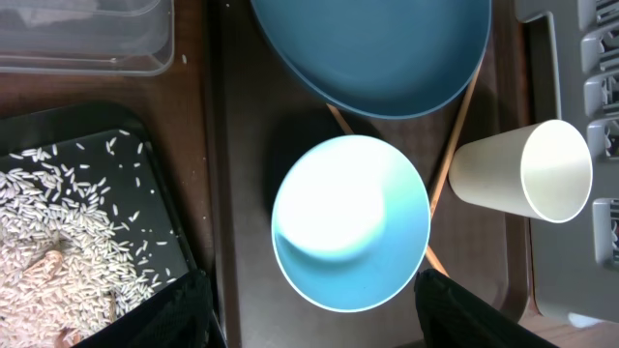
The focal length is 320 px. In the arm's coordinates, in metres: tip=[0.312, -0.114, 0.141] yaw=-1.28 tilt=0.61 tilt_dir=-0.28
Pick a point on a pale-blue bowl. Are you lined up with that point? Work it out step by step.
Pale-blue bowl: pixel (346, 278)
Where the gripper would land if it went straight down: (240, 228)
Offset right in the picture ≈ 0.076 m
Offset up in the picture ≈ -0.037 m
Picture right, in the arm's axes = (cos(yaw), sin(yaw)) = (cos(-1.28), sin(-1.28)) = (0.287, -0.958)
Picture up, in the arm's axes = (-sin(yaw), cos(yaw)) = (0.958, 0.287)
Move = offset right × picture right + offset up × picture up = 0.076 × (0.287, -0.958) + (-0.037) × (0.958, 0.287) = (-0.014, -0.083) m
Goal = tip + move = (0.312, -0.114) + (-0.014, -0.083) = (0.298, -0.197) m
Length of the move = √((-0.014)² + (-0.083)²) = 0.084 m
Lined up (within 0.02 m)? 0.084 ≥ 0.02, so no
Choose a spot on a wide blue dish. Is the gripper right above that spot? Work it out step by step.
Wide blue dish: pixel (385, 54)
Where the gripper would land if it went straight down: (240, 228)
Offset right in the picture ≈ 0.121 m
Offset up in the picture ≈ 0.149 m
Picture right, in the arm's axes = (cos(yaw), sin(yaw)) = (cos(-1.28), sin(-1.28)) = (0.287, -0.958)
Picture up, in the arm's axes = (-sin(yaw), cos(yaw)) = (0.958, 0.287)
Move = offset right × picture right + offset up × picture up = 0.121 × (0.287, -0.958) + 0.149 × (0.958, 0.287) = (0.177, -0.073) m
Goal = tip + move = (0.312, -0.114) + (0.177, -0.073) = (0.489, -0.187) m
Length of the move = √(0.177² + (-0.073)²) = 0.191 m
Lined up (within 0.02 m)? 0.191 ≥ 0.02, so no
